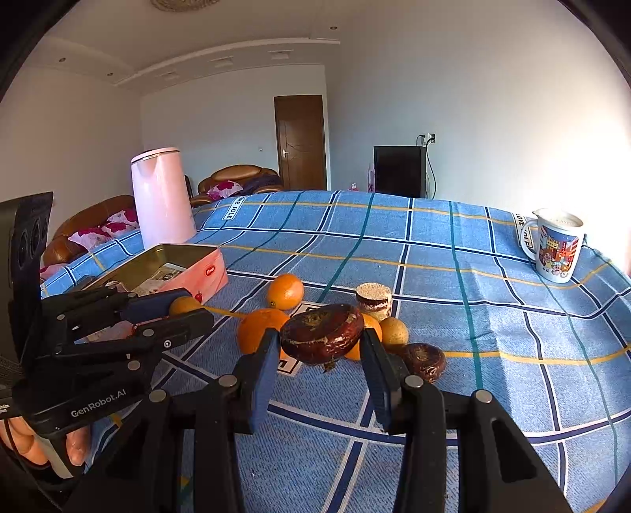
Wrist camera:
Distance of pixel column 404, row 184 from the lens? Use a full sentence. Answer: The distance from the camera to pixel column 404, row 184 is 164.0cm.
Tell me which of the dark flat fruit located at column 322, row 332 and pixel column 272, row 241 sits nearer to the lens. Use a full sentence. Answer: Of the dark flat fruit located at column 322, row 332 and pixel column 272, row 241, the lower depth value goes to the dark flat fruit located at column 322, row 332.
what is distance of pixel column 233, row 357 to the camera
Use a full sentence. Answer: Pixel column 233, row 357 appears at a camera distance of 18.3cm.
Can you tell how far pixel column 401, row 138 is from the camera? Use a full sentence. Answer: By my estimate, pixel column 401, row 138 is 180.5cm from the camera.
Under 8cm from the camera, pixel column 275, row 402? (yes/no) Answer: No.
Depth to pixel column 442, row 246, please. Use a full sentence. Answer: By my estimate, pixel column 442, row 246 is 35.4cm from the camera.
